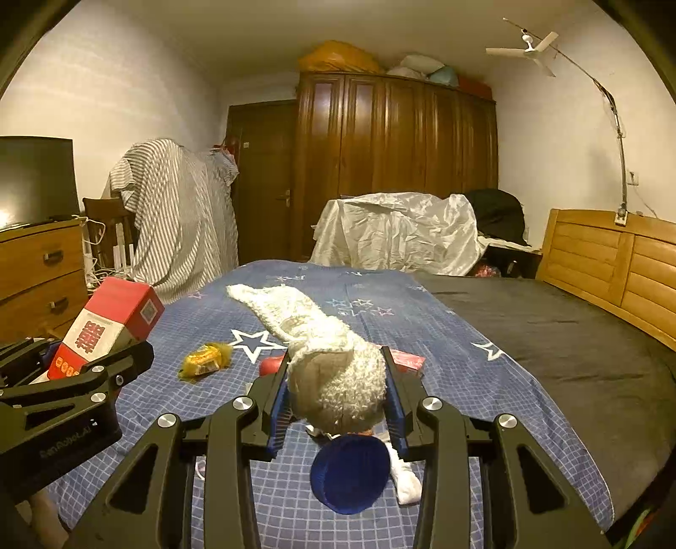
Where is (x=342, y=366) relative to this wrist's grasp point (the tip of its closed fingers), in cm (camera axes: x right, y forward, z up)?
(0.1, -3.7, 0.8)

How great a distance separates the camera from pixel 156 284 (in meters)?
1.216

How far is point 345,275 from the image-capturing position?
4.152ft

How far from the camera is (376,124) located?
6.547 ft

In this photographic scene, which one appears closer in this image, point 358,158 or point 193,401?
point 193,401

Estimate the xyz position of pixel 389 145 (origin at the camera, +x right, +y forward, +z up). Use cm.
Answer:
(47.2, 204.0, 126.6)

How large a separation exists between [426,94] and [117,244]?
285.5cm

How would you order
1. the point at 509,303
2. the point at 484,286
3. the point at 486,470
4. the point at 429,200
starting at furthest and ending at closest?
the point at 429,200, the point at 484,286, the point at 509,303, the point at 486,470

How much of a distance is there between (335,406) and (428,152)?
97.68 inches

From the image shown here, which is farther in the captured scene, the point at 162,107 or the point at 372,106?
the point at 372,106

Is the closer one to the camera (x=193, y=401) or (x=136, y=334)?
(x=136, y=334)

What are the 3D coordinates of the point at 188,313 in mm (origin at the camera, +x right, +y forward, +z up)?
(-427, 664, -75)

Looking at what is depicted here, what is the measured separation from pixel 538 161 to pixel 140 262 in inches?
113.99

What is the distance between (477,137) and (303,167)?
1.738 meters

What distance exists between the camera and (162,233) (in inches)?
50.97

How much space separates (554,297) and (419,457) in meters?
1.535

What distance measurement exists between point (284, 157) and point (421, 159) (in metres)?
1.463

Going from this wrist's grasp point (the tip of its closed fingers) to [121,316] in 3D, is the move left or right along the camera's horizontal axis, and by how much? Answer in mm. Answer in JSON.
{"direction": "left", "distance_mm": 131}

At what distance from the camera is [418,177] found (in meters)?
2.097

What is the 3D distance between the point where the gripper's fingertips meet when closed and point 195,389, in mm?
359

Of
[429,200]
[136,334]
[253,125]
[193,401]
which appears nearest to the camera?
[136,334]

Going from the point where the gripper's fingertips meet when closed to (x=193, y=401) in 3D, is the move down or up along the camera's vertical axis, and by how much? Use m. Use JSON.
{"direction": "down", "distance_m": 0.141}

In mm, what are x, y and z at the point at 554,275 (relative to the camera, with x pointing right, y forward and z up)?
(1437, 1270, 80)

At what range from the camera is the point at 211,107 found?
86.11 inches

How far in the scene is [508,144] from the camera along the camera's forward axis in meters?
1.802

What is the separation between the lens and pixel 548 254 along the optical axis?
1340 millimetres

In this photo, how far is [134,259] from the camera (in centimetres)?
116.2
